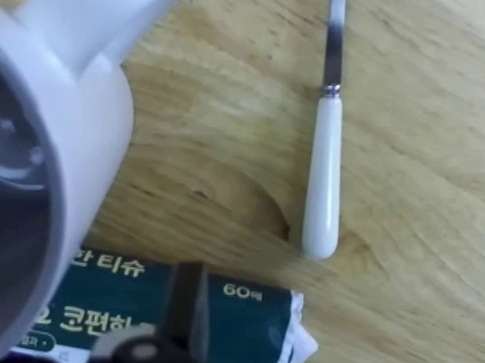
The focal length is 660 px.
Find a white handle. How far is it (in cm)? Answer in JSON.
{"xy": [323, 194], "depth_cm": 24.6}
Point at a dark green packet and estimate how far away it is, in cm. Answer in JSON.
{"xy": [110, 293], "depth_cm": 23.4}
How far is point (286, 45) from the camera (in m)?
0.236
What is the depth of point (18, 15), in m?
0.131
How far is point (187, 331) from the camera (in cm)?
12.6
